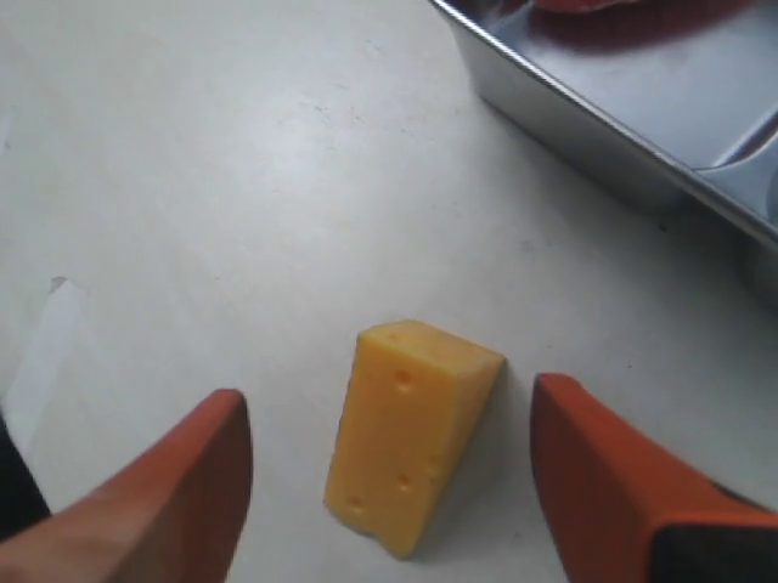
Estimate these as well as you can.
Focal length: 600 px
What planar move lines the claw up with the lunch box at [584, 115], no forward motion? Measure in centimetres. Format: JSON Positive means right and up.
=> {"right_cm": 5.1, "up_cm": 5.5}
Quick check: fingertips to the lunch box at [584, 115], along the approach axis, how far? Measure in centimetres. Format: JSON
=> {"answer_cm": 6.2}
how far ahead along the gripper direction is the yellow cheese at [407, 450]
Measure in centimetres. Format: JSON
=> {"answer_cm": 3.2}
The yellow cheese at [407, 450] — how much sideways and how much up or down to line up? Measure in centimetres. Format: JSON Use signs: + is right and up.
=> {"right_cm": 0.4, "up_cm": -2.8}
